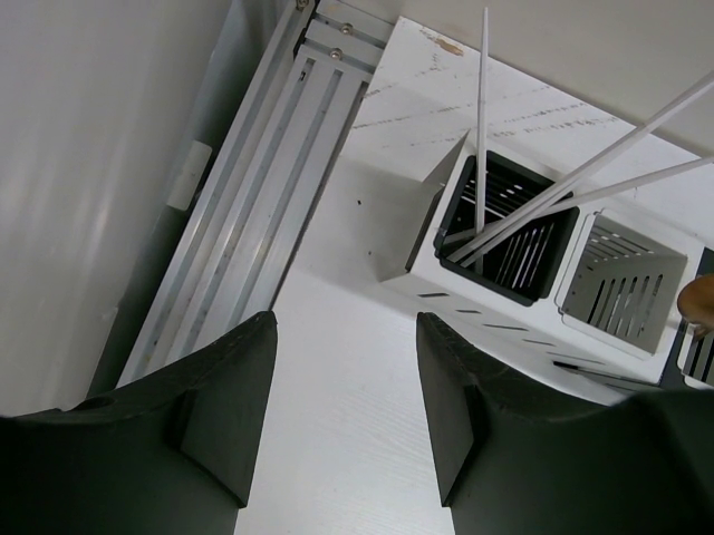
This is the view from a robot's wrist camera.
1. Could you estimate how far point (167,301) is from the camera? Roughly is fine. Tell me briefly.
Somewhere near 41 cm.
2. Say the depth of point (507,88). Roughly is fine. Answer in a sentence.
The depth is 44 cm.
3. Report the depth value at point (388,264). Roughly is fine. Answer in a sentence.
That's 41 cm.
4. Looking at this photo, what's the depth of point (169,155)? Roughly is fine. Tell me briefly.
Approximately 45 cm.
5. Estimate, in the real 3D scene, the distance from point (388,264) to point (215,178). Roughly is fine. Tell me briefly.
Close to 19 cm.
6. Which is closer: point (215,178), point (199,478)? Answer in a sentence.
Point (199,478) is nearer the lens.
